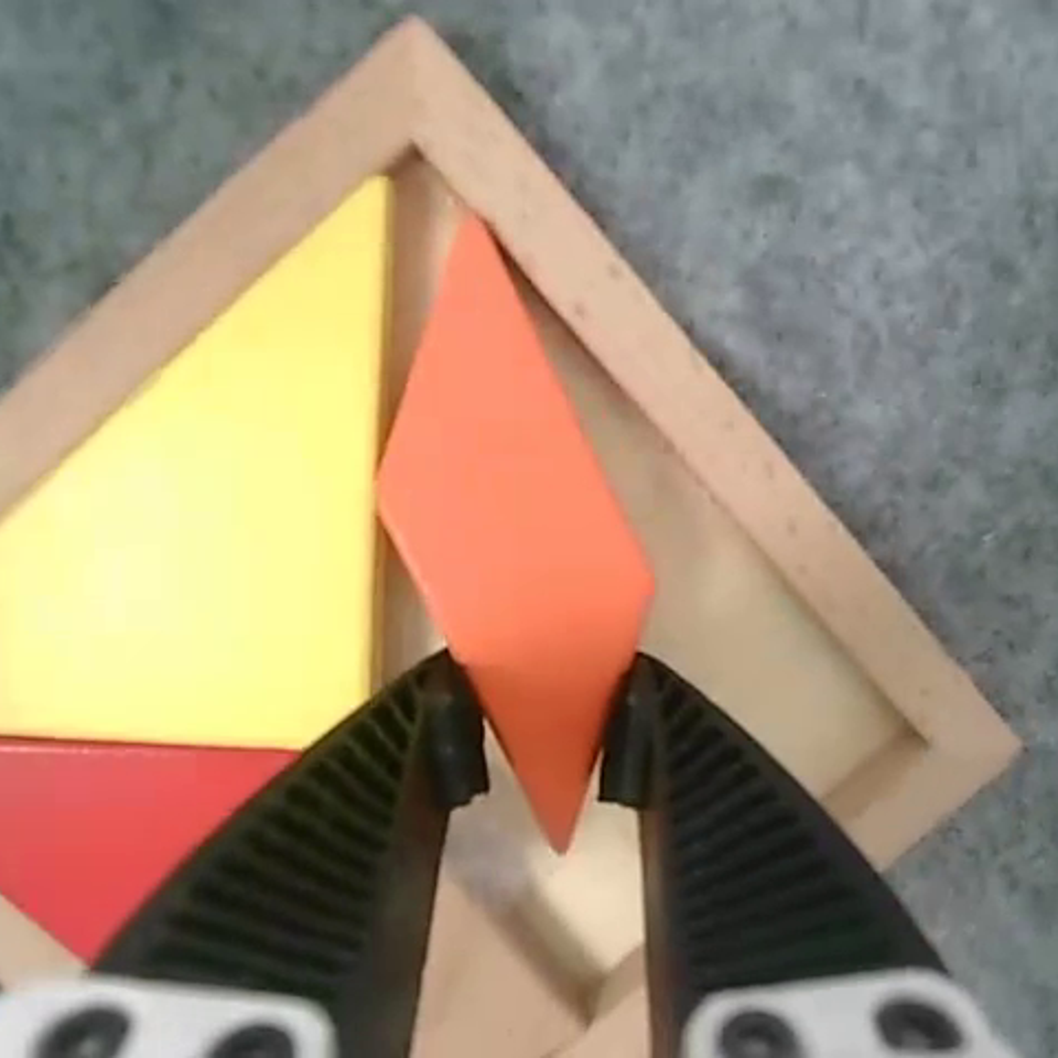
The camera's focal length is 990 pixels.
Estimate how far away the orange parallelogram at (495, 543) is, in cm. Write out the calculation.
Real span ≈ 2.5 cm
Edges: (417, 581), (612, 487)
Span in the image = √((612 − 417)² + (581 − 487)²) = 216 px
Distance from the camera = focal length × real span / span in the image = 990 × 2.5 / 216 = 11.5 cm
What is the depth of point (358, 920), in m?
0.08
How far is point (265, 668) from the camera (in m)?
0.12
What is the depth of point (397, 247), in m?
0.12
